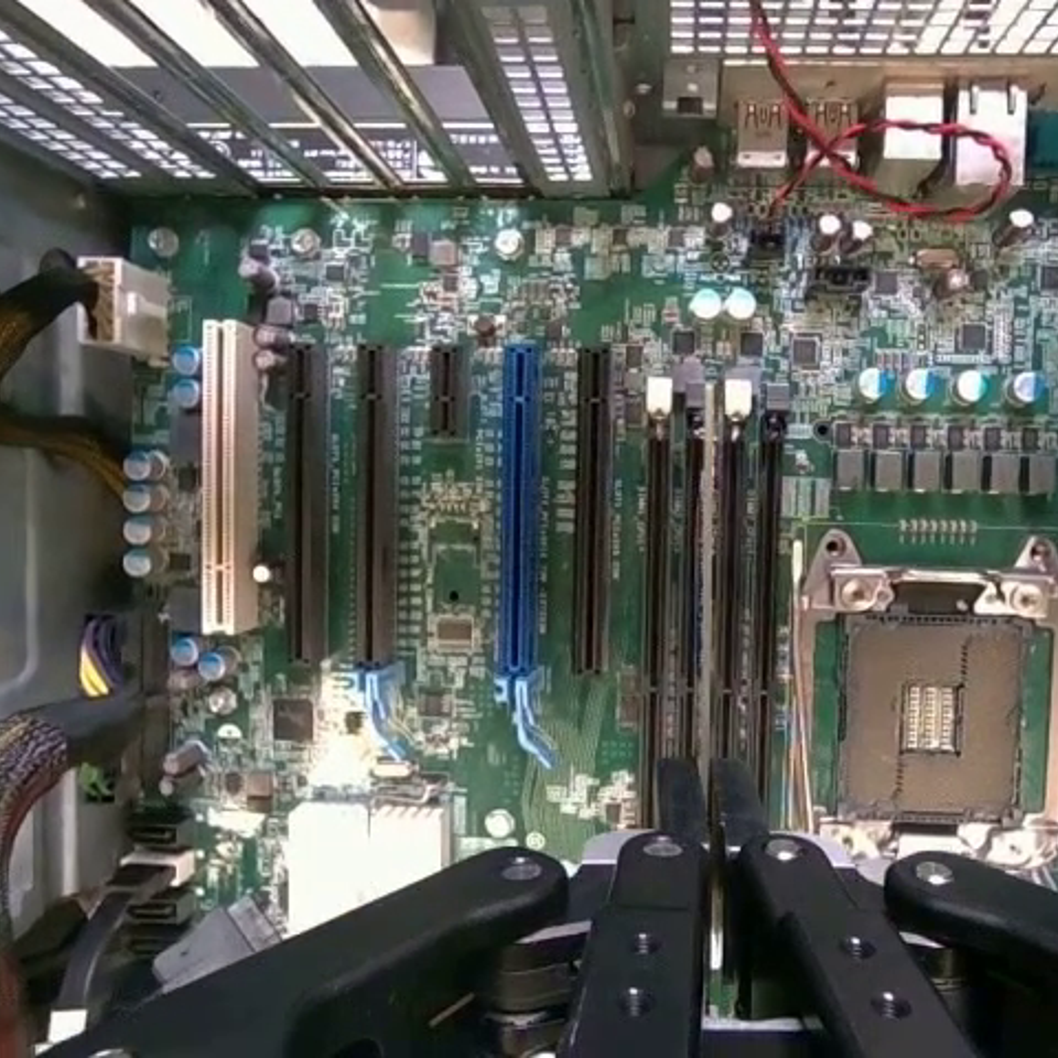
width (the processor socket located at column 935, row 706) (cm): 4.8
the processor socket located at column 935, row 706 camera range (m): 0.241
